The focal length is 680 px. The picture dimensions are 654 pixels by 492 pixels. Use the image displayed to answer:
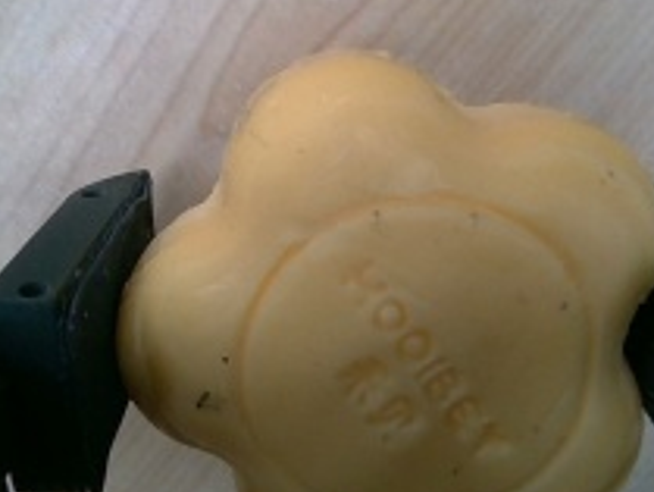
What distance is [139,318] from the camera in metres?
0.071

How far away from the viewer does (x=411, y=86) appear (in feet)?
0.224

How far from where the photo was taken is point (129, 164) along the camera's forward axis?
0.107 meters

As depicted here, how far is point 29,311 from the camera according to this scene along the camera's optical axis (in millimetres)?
65

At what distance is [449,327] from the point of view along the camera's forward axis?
0.216ft

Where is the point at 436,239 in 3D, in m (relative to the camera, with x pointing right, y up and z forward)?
(0.010, 0.001, 0.064)

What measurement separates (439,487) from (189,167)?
0.062 meters

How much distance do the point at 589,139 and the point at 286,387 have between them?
4.0 centimetres

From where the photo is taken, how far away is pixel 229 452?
70 millimetres

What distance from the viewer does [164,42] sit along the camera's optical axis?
102 mm

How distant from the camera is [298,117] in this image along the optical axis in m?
0.066

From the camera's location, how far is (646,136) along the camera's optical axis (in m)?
0.108

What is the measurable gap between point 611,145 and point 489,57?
37 millimetres

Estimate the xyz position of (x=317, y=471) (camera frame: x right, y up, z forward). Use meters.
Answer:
(-0.001, -0.022, 0.069)

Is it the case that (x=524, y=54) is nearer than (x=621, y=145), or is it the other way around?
(x=621, y=145)

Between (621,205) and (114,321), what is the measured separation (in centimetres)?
5.7

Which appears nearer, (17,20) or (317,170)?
(317,170)

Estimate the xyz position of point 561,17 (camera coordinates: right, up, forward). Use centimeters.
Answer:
(3.6, 3.5, 10.3)

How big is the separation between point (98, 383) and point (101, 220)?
1.9 cm

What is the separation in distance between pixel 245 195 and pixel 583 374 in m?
0.038

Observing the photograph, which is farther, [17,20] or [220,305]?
[17,20]
